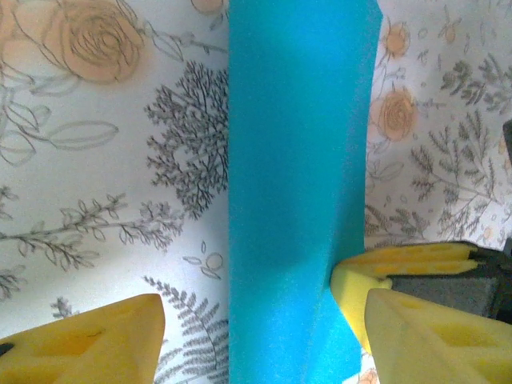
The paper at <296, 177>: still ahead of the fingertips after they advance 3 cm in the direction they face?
Yes.
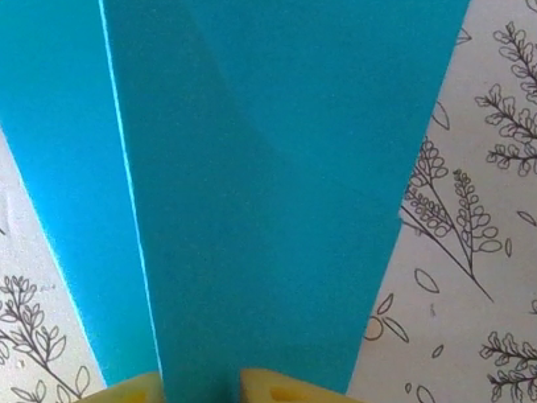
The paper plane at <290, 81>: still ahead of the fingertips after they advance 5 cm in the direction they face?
No.
